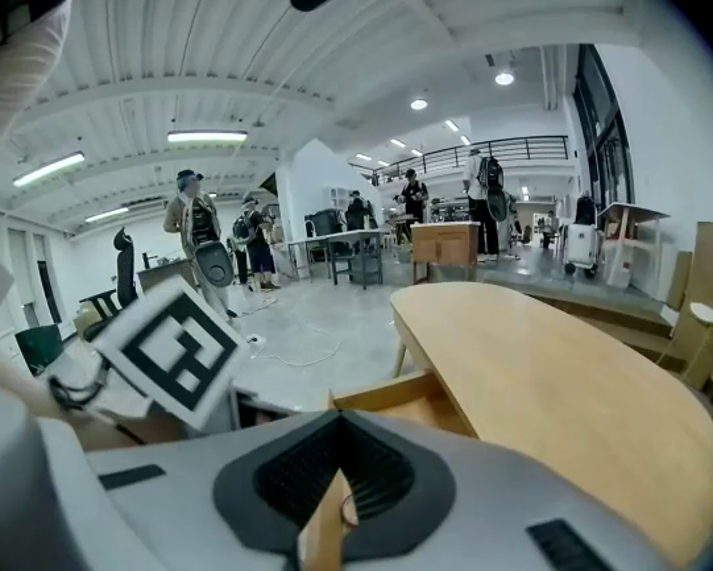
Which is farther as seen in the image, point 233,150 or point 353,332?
point 233,150

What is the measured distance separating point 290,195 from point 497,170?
11.531 feet

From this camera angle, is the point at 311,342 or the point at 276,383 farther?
the point at 311,342

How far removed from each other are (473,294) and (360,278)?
239.5 cm

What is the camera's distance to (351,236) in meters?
2.615

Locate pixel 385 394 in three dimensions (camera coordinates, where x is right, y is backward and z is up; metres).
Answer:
(0.061, -0.360, -0.216)

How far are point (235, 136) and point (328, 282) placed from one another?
2731mm

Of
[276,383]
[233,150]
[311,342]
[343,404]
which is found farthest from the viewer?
[233,150]

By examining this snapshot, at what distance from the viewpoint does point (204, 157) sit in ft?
9.028

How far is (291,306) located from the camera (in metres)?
2.203

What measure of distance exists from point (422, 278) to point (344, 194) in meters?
3.811

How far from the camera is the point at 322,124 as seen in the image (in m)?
2.797

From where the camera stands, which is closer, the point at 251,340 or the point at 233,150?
the point at 251,340

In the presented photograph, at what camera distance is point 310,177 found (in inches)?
166.33

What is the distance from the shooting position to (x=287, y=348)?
127.1cm

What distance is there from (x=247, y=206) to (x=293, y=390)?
9.766 ft

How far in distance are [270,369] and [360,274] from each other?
2121 mm

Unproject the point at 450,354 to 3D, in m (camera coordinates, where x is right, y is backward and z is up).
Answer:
(0.180, -0.349, -0.126)

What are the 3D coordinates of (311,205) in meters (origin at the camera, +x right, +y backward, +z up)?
(-0.982, -4.313, 1.829)

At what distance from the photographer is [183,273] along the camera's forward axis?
4.472 feet

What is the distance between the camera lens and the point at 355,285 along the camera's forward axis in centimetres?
291.1

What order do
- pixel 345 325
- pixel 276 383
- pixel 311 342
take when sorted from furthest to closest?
pixel 345 325
pixel 311 342
pixel 276 383

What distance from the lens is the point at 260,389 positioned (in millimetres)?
867
